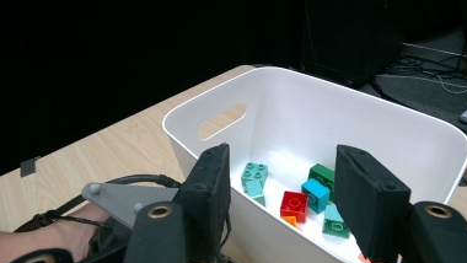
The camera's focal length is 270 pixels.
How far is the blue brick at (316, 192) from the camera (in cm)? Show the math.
True size ≈ 3.1 cm
Edge pixels: (308, 203), (323, 185)
Apparent size = √((323 − 308)² + (203 − 185)²) = 23 px
Depth = focal length × true size / apparent size = 270 × 3.1 / 23 = 36.4 cm
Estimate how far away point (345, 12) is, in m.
1.572
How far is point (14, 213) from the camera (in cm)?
38.9
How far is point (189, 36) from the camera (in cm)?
106.8
